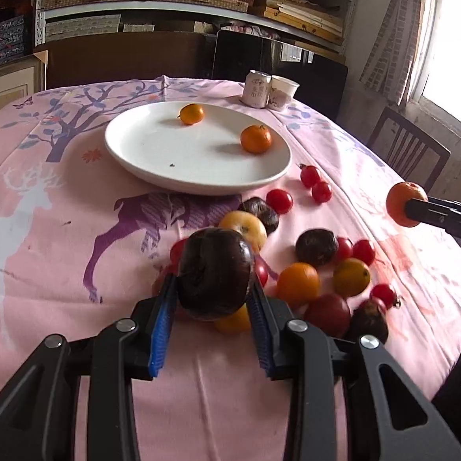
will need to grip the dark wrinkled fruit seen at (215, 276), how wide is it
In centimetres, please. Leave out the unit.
3.5
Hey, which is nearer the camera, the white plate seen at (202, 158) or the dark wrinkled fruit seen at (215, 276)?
dark wrinkled fruit
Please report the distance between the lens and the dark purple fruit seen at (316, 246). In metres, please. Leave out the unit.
0.214
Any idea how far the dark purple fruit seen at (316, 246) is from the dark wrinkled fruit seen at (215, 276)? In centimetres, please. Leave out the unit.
14.9
